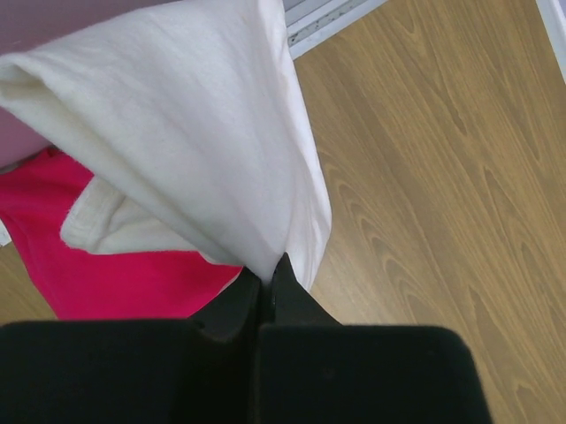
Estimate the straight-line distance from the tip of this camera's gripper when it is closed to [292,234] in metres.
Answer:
0.01

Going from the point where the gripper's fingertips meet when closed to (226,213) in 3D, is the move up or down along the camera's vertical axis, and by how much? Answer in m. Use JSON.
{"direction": "up", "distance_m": 0.020}

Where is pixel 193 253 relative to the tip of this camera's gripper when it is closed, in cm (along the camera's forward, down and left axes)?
(20.4, 2.0, 8.8)

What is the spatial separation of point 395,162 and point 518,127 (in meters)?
0.17

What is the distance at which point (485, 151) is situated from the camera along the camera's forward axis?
42.6 centimetres

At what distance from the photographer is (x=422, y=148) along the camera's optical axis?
41.0cm

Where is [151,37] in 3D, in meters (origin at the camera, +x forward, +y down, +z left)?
(0.119, -0.062, 0.046)

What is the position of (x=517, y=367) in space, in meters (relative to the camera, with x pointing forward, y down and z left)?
(0.496, 0.220, -0.337)

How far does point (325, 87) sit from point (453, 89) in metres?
0.16

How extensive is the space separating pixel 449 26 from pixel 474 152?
149 millimetres

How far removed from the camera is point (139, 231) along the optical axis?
14.5cm

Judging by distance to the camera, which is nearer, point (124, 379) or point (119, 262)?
point (124, 379)

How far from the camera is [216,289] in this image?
1.152 ft

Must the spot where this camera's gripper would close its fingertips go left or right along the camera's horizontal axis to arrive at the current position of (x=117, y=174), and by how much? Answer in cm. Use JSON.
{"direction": "left", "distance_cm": 4.6}

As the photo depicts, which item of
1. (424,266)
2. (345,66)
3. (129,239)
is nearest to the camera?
(129,239)

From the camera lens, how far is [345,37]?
0.37 metres

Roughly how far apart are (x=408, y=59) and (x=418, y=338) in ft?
1.38

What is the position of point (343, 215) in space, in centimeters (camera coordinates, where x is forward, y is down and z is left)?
(40.5, -0.1, -6.8)

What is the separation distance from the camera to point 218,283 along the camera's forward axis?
352mm

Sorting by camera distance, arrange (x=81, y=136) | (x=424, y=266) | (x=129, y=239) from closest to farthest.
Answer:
1. (x=81, y=136)
2. (x=129, y=239)
3. (x=424, y=266)

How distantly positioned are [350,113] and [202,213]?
1.013 ft

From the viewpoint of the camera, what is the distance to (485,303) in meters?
0.47

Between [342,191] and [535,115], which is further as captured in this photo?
[535,115]

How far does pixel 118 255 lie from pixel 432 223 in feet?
1.18

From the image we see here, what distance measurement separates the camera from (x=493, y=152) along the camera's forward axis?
0.43m

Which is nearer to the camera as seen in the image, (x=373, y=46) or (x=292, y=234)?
(x=292, y=234)

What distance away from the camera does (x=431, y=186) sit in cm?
42.0
